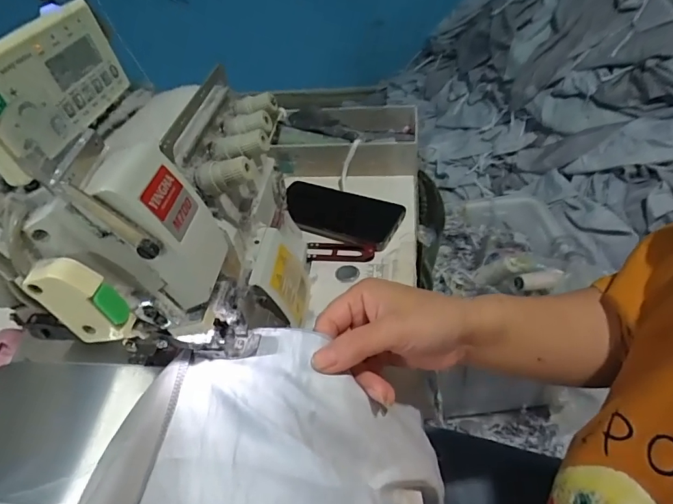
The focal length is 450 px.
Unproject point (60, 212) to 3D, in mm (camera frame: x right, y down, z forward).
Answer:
(-135, -19, 219)

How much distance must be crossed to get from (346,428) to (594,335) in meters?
0.234

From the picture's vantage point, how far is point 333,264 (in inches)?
20.37

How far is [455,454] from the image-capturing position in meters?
0.585

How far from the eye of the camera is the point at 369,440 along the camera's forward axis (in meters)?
0.296

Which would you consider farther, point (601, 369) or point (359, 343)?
point (601, 369)

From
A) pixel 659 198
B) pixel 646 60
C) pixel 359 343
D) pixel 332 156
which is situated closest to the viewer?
pixel 359 343

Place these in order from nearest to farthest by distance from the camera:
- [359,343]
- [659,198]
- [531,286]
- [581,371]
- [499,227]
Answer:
[359,343]
[581,371]
[531,286]
[499,227]
[659,198]

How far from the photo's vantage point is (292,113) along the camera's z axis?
700mm

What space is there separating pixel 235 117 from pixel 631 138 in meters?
1.764

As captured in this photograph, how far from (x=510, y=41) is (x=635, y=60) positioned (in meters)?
0.531

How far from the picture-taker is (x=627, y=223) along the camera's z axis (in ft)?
4.853

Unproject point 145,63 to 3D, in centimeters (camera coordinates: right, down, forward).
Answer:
(-31.1, -30.7, 73.5)

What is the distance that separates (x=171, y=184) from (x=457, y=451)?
0.520 m

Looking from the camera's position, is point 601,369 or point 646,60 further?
point 646,60

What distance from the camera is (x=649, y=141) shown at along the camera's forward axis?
163.5 centimetres

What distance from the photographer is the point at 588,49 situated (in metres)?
1.803

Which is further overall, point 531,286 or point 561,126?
point 561,126

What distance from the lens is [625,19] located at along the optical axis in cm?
176.8

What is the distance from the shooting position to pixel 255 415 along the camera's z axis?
0.852 ft

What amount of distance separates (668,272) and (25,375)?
18.83 inches

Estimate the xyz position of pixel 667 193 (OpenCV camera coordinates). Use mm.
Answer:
(1109, -197, 1511)

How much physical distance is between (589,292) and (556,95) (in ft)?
5.613
